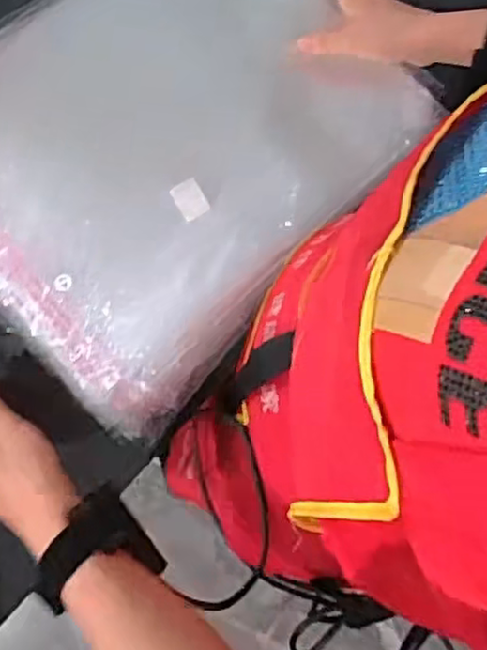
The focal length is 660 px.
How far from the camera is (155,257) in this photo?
546 millimetres

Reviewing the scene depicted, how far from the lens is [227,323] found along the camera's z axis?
0.55 metres

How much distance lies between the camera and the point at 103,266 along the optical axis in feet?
1.77

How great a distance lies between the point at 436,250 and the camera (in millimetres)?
250

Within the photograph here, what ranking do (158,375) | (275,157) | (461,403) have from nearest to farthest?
(461,403) < (158,375) < (275,157)

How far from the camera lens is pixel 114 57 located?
1.763 feet

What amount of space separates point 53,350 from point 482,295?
1.215ft

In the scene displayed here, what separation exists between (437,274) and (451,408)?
0.155 feet

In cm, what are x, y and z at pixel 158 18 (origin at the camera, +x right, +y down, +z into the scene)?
(-7.5, -27.1, 53.7)

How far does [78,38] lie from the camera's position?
527mm

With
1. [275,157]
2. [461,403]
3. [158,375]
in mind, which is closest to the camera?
[461,403]

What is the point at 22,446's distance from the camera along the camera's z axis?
445 mm

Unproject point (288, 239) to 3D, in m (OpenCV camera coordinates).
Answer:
(0.036, -0.075, 0.554)

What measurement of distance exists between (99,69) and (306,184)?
0.21 meters

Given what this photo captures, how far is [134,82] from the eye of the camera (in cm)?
54.4

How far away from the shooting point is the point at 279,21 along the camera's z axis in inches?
21.72

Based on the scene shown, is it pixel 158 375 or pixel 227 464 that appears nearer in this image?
pixel 158 375

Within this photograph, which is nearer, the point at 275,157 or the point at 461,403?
the point at 461,403

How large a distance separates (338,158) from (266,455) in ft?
0.84

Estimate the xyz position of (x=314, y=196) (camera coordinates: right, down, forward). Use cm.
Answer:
(6.0, -11.3, 56.3)

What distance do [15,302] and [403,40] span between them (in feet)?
1.25

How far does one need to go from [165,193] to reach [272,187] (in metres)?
0.09
